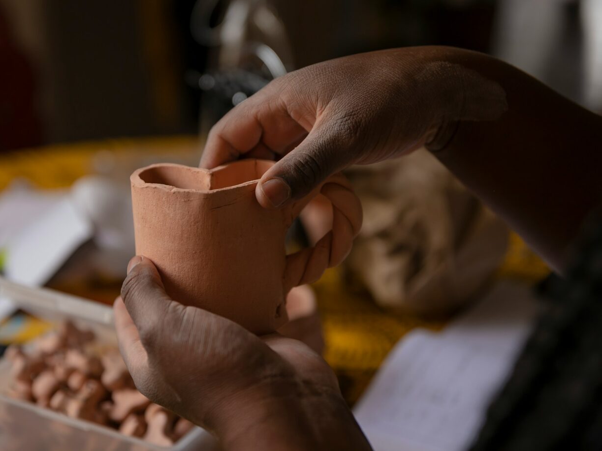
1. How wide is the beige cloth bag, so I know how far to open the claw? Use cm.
Approximately 12.5 cm
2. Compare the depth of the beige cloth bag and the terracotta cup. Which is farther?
The beige cloth bag
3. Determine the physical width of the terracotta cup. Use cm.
Approximately 10.3 cm
